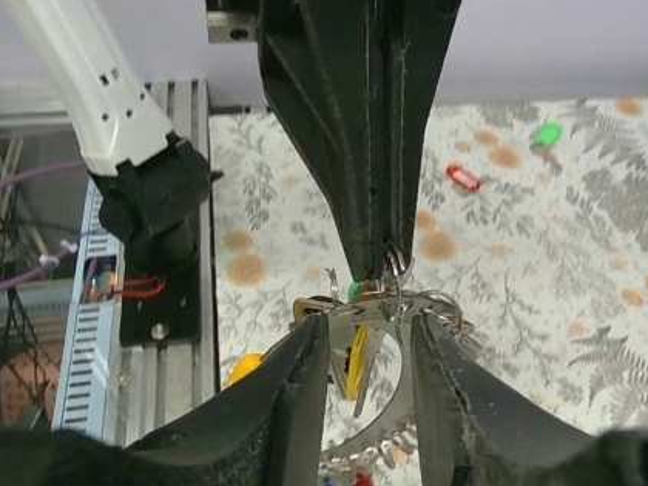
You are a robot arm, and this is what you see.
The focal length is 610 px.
| Distance (point 124,210, point 67,270) (inches) | 6 |
| line length point 449,190 to point 168,23 (inches) | 16 |
| closest between point 449,190 and point 124,210 | point 124,210 |
| depth gap point 67,270 vs point 468,381 (inches) | 20 |
| point 315,270 distance from point 57,209 (inches) | 11 |
